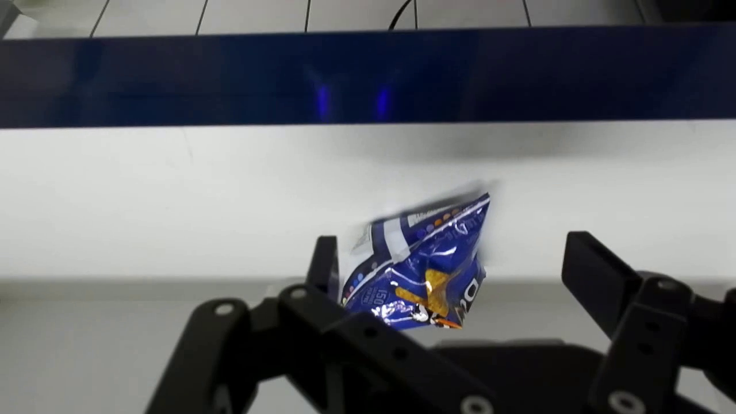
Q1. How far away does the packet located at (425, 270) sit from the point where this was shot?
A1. 0.327 meters

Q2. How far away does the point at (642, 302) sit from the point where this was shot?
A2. 0.104 meters

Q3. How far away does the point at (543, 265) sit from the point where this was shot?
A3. 0.413 meters

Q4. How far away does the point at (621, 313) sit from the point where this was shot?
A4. 0.126 meters

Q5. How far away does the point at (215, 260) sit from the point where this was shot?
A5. 0.426 meters

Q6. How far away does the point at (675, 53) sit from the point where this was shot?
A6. 0.226 meters

